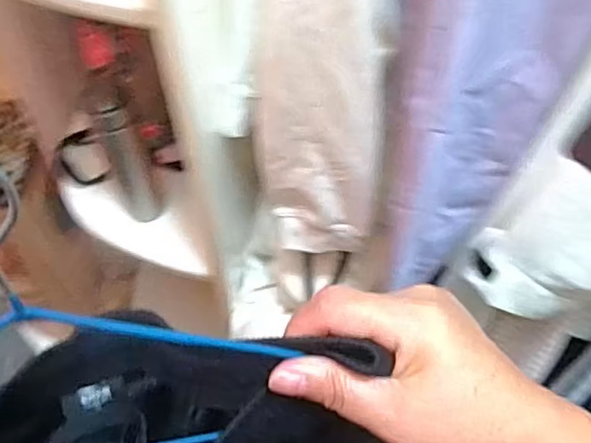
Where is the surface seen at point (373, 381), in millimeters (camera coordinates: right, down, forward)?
(33, 68, 258)

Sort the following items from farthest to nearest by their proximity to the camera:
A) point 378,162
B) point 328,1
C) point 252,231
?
1. point 252,231
2. point 378,162
3. point 328,1

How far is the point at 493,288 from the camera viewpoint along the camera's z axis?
1.961 ft

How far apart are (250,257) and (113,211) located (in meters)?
0.218

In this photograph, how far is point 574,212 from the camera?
0.506m

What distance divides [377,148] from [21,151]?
874mm

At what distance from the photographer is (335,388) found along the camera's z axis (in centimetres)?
26.0

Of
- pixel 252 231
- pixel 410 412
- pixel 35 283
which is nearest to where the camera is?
pixel 410 412

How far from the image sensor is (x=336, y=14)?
0.466 metres

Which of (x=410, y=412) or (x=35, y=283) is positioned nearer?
(x=410, y=412)

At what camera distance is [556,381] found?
2.322ft

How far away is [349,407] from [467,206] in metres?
0.351

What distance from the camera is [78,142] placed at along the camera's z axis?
98.6 centimetres

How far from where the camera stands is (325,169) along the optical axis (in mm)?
602

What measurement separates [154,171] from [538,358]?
0.585m

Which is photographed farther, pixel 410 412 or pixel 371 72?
pixel 371 72

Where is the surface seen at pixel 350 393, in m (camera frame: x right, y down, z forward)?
(0.024, 0.073, 0.258)

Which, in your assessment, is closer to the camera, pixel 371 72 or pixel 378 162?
pixel 371 72

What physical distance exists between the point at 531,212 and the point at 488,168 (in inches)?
2.16

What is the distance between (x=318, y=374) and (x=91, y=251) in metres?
1.275

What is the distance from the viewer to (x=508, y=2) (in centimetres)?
40.3

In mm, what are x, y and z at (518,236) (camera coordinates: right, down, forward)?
(205, 14, 553)
